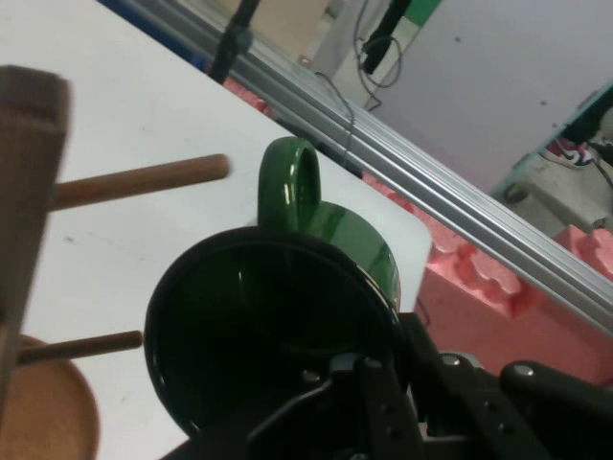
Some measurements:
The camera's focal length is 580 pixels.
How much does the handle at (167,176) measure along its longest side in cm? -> 5.9 centimetres
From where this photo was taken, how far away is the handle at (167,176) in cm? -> 20.1 centimetres
